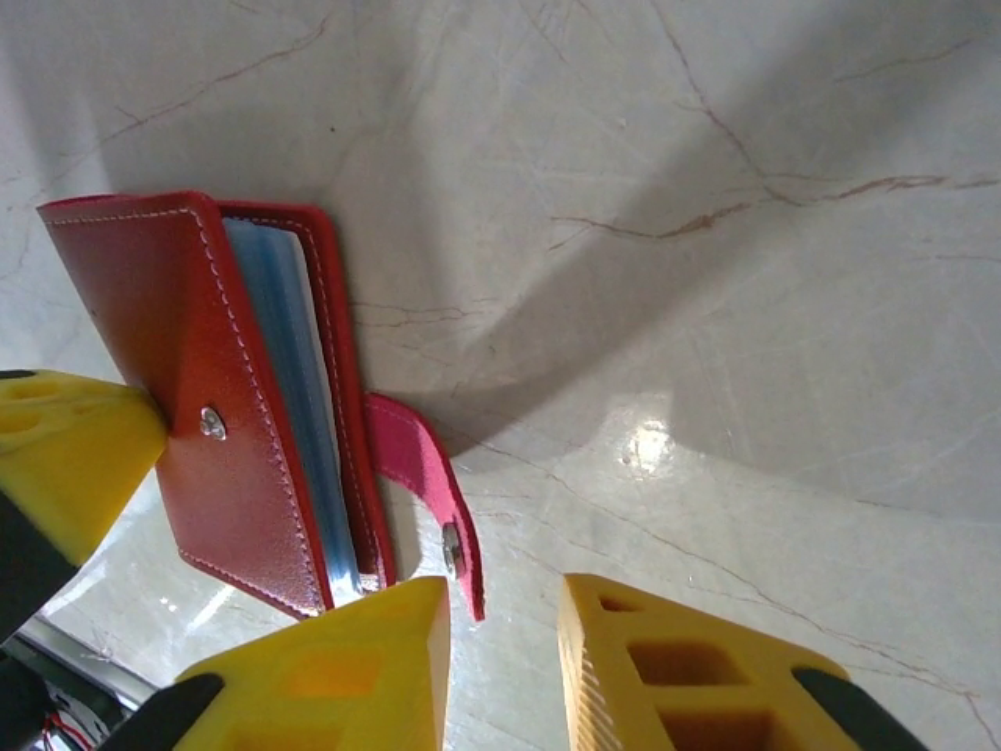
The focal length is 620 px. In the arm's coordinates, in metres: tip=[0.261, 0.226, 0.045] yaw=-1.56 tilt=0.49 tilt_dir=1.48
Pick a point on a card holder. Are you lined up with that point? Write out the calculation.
Card holder: pixel (150, 265)
Spot straight below the gripper: (585, 491)
Gap right in the image ≈ -0.089 m
Gap up in the image ≈ 0.042 m
Image right, in the arm's axes = (cos(yaw), sin(yaw)) = (cos(-1.56), sin(-1.56)) = (0.011, -1.000)
Image up, in the arm's axes = (-sin(yaw), cos(yaw)) = (1.000, 0.011)
Move = gap right × image right + gap up × image up = -0.089 × (0.011, -1.000) + 0.042 × (1.000, 0.011) = (0.041, 0.089) m
New position = tip + move = (0.261, 0.226) + (0.041, 0.089) = (0.302, 0.315) m
Length of the move = √(0.041² + 0.089²) = 0.098 m
Lined up (within 0.02 m)? 0.098 ≥ 0.02, so no
